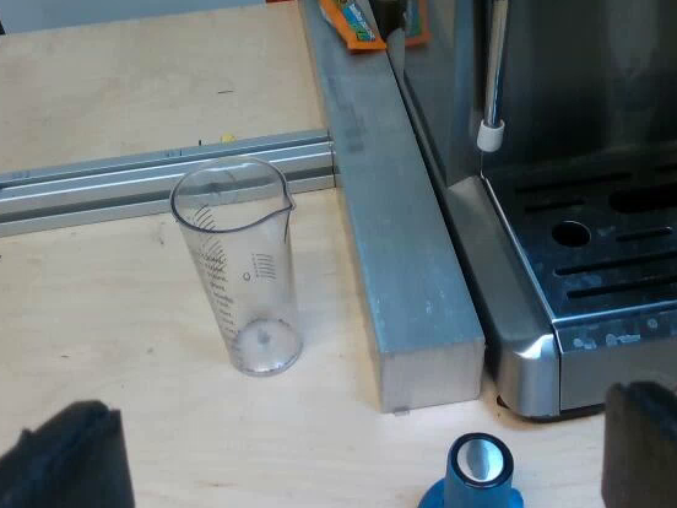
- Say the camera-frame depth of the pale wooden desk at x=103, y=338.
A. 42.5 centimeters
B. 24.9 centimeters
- A
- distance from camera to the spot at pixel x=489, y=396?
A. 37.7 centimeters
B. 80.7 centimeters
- A
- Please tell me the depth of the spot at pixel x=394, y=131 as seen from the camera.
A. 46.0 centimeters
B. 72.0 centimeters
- A
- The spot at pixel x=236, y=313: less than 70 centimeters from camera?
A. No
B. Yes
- B
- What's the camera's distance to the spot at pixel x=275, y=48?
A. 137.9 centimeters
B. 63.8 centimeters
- B
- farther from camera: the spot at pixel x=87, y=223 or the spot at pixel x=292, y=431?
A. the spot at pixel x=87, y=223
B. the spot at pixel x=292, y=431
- A
